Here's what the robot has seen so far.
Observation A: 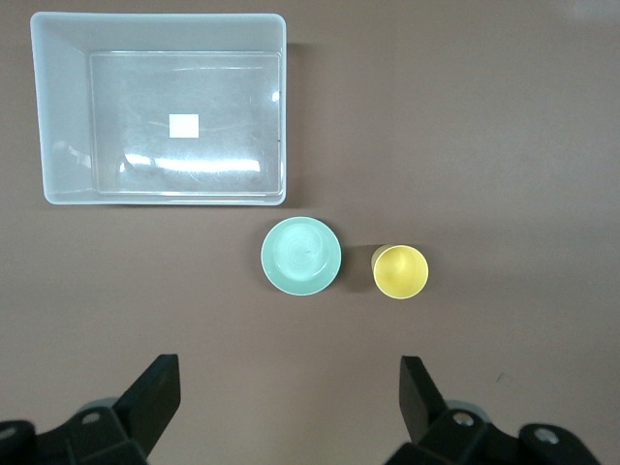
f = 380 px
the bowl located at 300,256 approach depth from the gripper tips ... 44 centimeters
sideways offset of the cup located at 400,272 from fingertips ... right: 14 centimeters
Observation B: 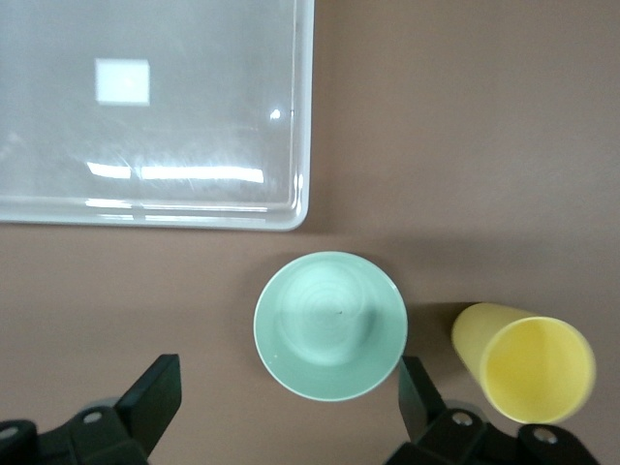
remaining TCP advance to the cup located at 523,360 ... 14 centimeters
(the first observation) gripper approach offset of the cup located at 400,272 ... 40 centimeters
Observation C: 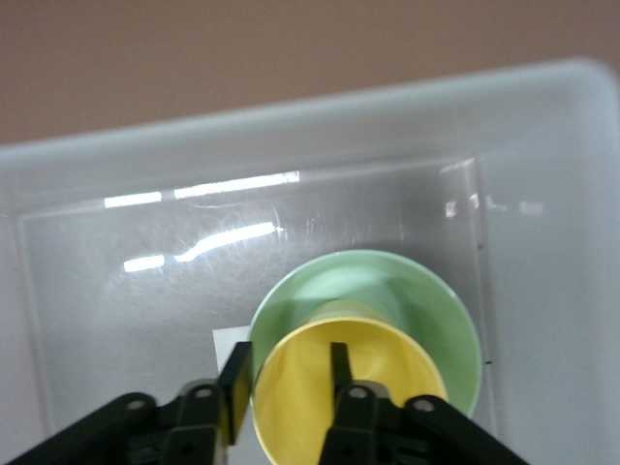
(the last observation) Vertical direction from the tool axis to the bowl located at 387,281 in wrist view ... up
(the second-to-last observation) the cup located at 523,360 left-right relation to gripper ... right
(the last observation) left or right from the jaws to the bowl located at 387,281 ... right
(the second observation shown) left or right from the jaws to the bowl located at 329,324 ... right
